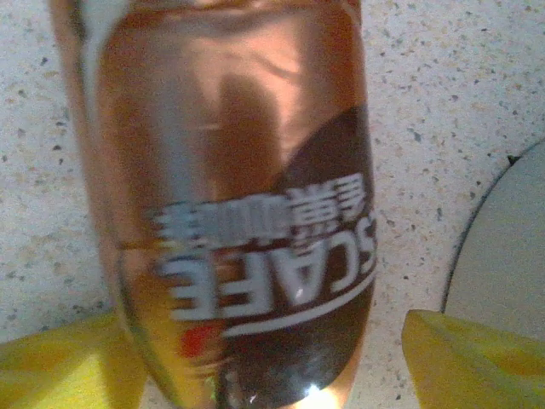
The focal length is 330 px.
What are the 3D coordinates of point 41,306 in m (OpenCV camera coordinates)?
(-0.061, 0.027, 0.086)

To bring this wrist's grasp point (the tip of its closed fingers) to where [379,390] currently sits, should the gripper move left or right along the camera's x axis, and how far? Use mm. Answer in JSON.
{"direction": "right", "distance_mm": 38}

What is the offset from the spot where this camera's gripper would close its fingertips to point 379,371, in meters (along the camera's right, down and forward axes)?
(0.038, 0.027, 0.027)

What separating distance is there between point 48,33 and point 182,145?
64mm

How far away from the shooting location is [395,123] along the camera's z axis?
12.7cm

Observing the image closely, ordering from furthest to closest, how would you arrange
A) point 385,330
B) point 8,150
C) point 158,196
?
point 385,330 > point 8,150 > point 158,196

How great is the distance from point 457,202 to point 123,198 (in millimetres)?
128

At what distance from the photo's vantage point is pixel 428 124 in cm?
13.3

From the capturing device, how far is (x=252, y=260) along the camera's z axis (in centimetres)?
6.4

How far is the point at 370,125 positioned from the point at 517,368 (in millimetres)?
85

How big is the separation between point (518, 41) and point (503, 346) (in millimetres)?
151

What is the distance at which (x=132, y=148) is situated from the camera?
6.3 centimetres

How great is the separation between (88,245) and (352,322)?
0.237ft

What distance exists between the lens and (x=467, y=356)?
6.4 cm

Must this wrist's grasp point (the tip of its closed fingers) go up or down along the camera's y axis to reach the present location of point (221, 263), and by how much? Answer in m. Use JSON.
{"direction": "up", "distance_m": 0.023}

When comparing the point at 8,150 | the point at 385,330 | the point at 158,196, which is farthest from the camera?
the point at 385,330

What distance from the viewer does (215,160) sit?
0.062 metres

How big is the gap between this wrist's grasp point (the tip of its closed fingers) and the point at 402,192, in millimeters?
71

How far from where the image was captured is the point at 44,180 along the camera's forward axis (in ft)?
0.287

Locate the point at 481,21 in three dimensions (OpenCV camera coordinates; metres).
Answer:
(0.093, -0.081, 0.146)

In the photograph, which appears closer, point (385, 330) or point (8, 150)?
point (8, 150)

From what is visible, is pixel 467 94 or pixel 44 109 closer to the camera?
pixel 44 109

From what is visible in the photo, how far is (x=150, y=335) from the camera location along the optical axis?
0.067m

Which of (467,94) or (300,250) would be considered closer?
(300,250)

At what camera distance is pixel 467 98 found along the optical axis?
0.141 m

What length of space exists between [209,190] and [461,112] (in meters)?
0.126

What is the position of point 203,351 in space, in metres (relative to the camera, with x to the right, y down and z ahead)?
(-0.014, 0.029, 0.065)
